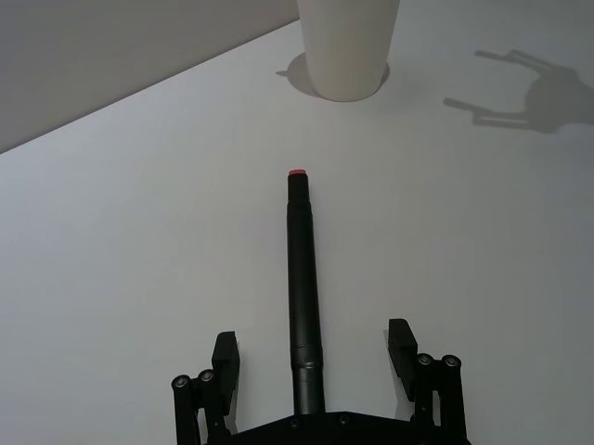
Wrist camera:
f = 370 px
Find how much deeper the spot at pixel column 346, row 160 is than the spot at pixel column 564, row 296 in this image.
About 6.4 centimeters
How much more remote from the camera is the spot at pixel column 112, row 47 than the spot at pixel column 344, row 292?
About 9.8 centimeters
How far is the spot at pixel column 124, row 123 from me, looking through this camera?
About 29.8 centimeters
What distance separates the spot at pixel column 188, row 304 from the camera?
About 20.5 centimeters
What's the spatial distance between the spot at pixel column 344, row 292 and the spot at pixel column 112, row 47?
About 27.9 centimeters
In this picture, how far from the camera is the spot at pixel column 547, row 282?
About 20.7 centimeters
